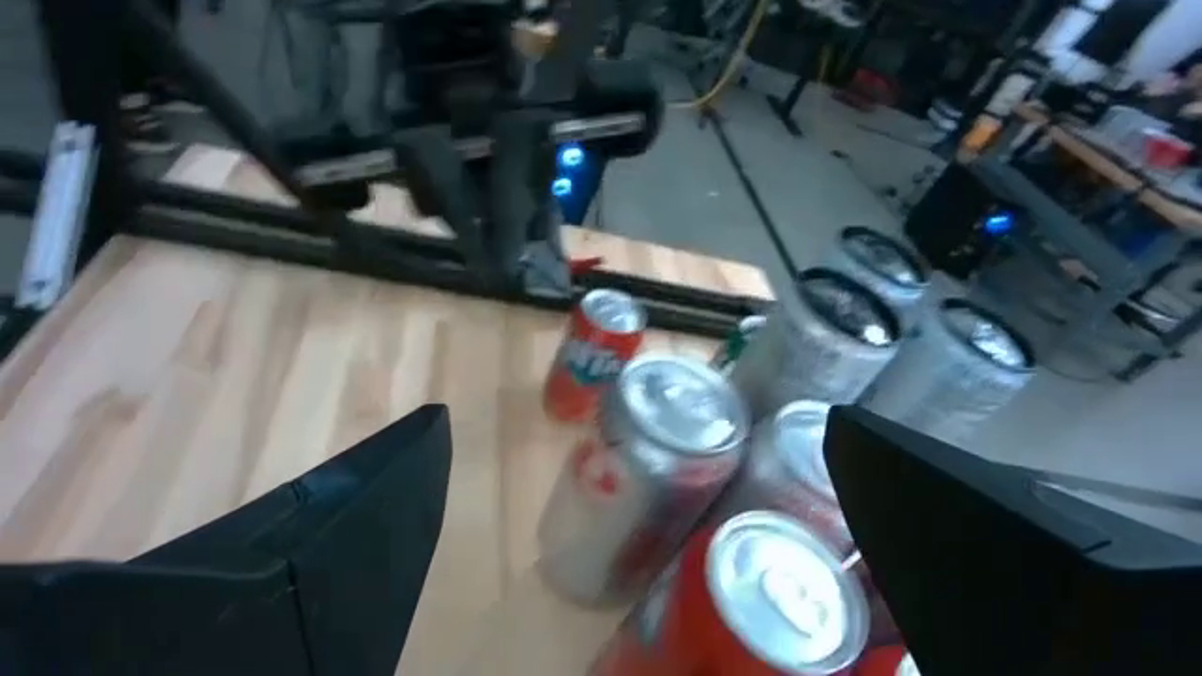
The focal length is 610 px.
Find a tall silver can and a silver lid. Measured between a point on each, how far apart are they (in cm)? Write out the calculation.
Tall silver can: pixel (816, 355), depth ≈ 27.0 cm
Silver lid: pixel (686, 406), depth ≈ 25.6 cm
Gap across the image ≈ 6.3 cm
Depth gap = 27.0 − 25.6 = 1.4 cm
Distance = √(gap across the image² + depth gap²) = √(6.3² + 1.4²) = 6.5 cm
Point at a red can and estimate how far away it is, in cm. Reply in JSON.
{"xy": [607, 322], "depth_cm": 50.6}
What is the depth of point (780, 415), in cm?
26.0
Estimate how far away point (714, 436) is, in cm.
24.6
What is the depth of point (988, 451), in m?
2.119
